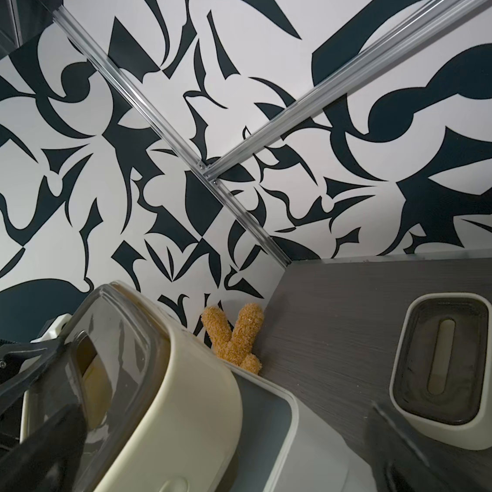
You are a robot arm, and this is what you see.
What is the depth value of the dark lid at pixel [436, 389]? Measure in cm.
Around 40.8 cm.

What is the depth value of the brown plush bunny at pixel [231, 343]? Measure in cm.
Around 81.0 cm.

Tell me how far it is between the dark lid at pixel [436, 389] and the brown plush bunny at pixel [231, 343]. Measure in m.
Somewhere around 0.496 m.

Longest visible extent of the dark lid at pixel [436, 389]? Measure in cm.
Estimated 18.0 cm.

